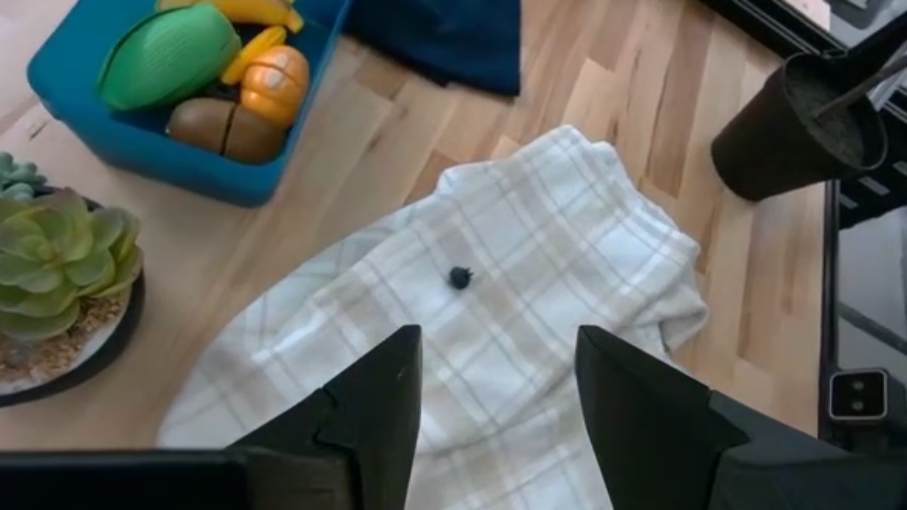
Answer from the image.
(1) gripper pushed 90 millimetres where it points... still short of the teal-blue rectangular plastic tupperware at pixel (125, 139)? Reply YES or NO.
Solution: YES
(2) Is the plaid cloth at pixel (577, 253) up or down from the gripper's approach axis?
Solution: Down
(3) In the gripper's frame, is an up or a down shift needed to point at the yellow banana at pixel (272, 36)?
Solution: Up
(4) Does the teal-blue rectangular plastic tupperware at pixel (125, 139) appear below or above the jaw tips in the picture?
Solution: Above
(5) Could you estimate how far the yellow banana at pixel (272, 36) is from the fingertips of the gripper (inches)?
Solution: 13.5 inches
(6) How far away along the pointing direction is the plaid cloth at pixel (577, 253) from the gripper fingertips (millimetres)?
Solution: 268 millimetres
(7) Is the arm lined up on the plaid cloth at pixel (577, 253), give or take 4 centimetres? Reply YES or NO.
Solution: NO
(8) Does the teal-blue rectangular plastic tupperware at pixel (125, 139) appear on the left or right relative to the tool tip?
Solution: Left
